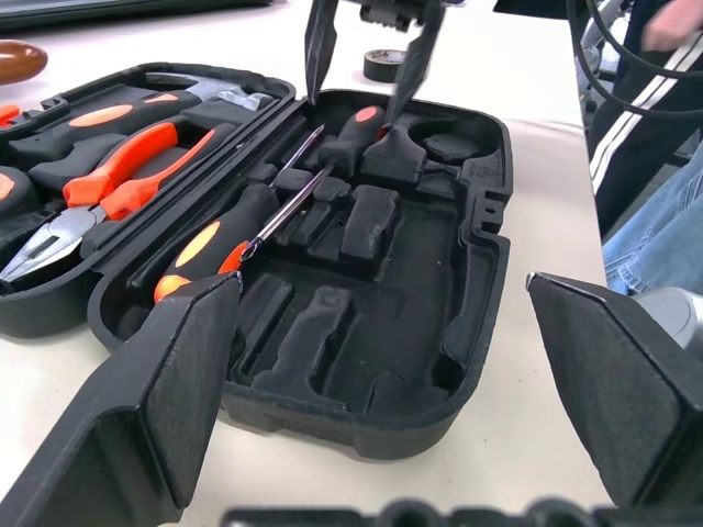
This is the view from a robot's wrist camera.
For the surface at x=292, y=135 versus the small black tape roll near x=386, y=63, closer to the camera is the surface at x=292, y=135.
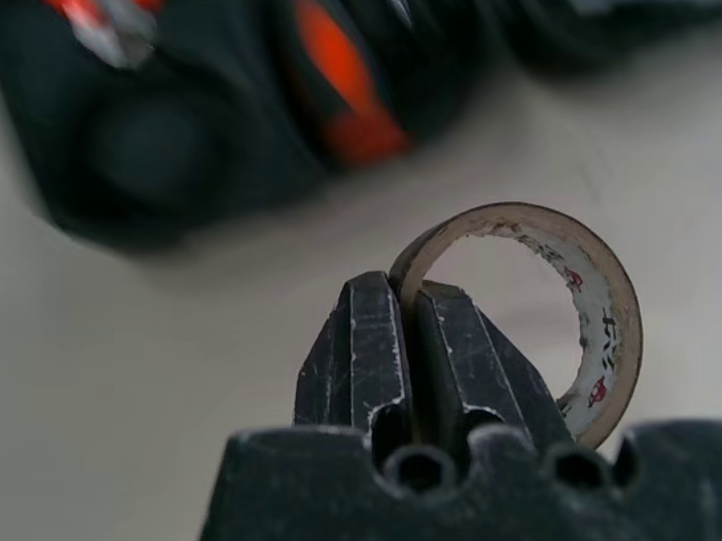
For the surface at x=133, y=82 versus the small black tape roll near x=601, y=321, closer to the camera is the small black tape roll near x=601, y=321.
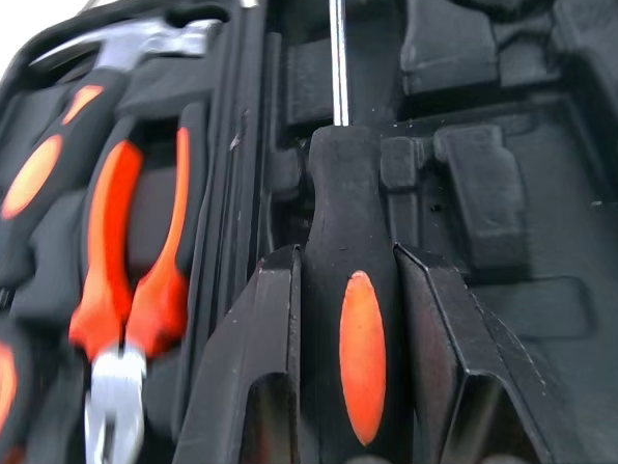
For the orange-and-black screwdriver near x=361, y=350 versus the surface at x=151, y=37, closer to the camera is the orange-and-black screwdriver near x=361, y=350.
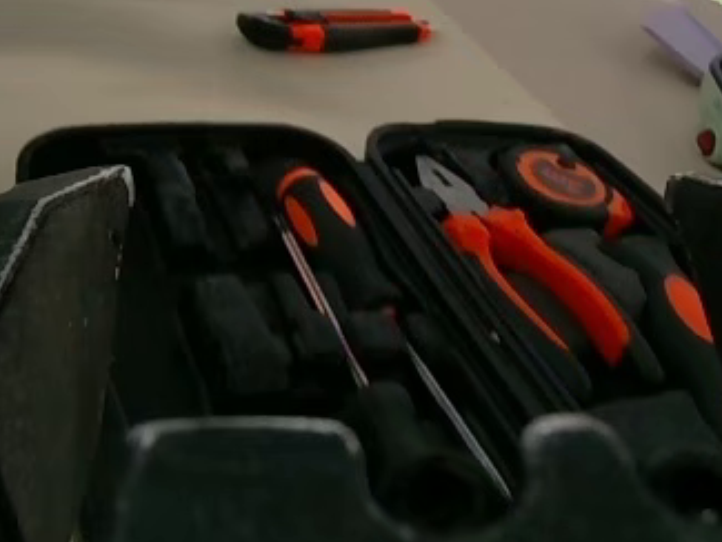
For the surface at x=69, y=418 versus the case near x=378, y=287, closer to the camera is the surface at x=69, y=418.
